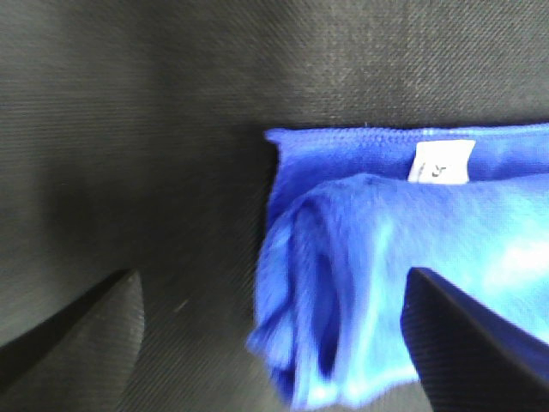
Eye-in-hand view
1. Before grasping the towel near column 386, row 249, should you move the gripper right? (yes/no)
Yes.
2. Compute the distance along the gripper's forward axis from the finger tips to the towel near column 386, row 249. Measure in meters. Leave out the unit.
0.019
